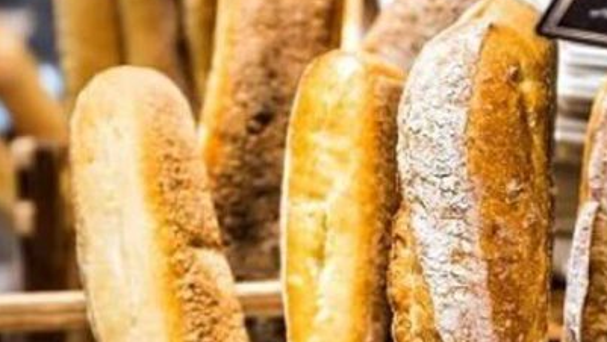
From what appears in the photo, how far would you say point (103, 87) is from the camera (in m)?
0.94

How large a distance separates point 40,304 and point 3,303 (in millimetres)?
27

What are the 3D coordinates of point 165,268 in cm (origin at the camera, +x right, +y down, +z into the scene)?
(-8, 6, 88)

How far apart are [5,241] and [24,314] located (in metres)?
1.06

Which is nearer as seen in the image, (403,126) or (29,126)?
(403,126)

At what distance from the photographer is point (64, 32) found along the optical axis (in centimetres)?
160

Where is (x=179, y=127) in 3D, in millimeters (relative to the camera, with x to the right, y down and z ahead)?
(-76, -26, 939)

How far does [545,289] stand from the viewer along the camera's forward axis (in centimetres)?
81

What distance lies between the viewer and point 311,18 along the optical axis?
1.16 m

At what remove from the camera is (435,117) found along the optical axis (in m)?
0.80

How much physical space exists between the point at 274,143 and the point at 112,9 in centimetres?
49

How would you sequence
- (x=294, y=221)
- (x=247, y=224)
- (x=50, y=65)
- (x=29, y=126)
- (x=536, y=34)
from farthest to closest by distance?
(x=50, y=65), (x=29, y=126), (x=247, y=224), (x=294, y=221), (x=536, y=34)

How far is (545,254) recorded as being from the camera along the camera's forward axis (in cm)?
81

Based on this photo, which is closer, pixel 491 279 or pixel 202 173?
pixel 491 279

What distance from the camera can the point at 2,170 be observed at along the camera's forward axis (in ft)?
6.05

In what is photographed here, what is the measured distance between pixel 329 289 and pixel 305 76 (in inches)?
5.2

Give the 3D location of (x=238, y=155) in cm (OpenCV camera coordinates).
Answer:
(-5, -1, 114)

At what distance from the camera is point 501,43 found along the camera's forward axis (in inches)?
31.8

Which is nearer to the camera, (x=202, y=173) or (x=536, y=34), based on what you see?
(x=536, y=34)

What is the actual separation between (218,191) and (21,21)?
58.1 inches

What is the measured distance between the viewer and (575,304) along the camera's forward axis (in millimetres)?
790

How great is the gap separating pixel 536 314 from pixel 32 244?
924 mm

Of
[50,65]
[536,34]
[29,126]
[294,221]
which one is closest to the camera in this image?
[536,34]
